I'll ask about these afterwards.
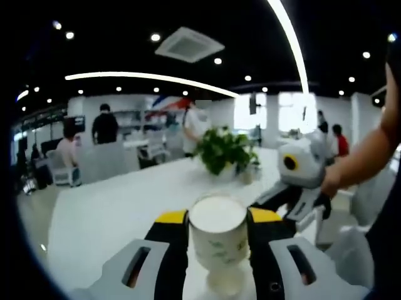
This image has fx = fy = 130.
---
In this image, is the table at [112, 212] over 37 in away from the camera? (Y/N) N.
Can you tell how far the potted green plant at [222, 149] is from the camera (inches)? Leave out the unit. 28
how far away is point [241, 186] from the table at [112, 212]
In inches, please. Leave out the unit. 27
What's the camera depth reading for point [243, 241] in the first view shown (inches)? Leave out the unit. 4
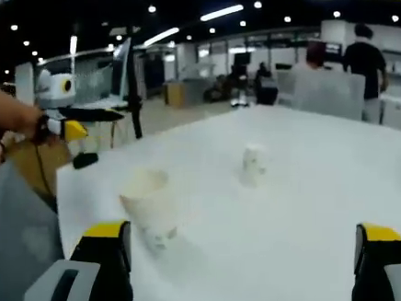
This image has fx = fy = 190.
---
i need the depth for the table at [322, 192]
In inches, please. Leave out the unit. 13
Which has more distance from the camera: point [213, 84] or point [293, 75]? point [213, 84]
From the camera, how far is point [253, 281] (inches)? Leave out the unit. 8
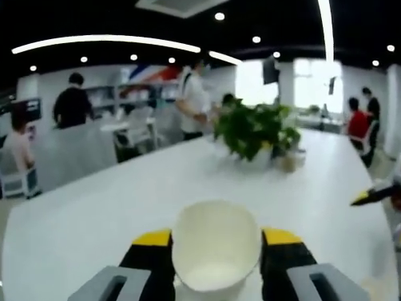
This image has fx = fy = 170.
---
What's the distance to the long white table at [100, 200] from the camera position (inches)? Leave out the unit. 21
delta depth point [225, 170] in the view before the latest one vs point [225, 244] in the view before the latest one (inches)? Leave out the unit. 8
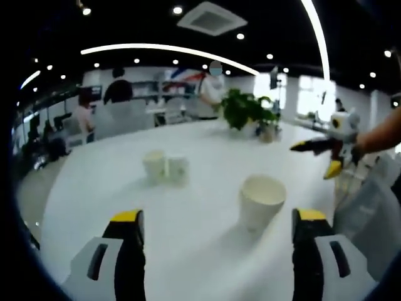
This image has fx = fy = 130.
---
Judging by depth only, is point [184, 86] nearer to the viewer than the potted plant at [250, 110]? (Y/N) N.
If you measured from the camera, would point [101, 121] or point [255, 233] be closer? point [255, 233]
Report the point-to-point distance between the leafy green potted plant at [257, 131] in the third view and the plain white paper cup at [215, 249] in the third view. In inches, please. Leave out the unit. 23
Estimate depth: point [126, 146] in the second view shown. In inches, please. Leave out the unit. 28
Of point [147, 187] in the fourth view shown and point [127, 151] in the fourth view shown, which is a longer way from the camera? point [127, 151] in the fourth view shown
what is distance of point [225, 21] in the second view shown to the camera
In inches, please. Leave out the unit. 194
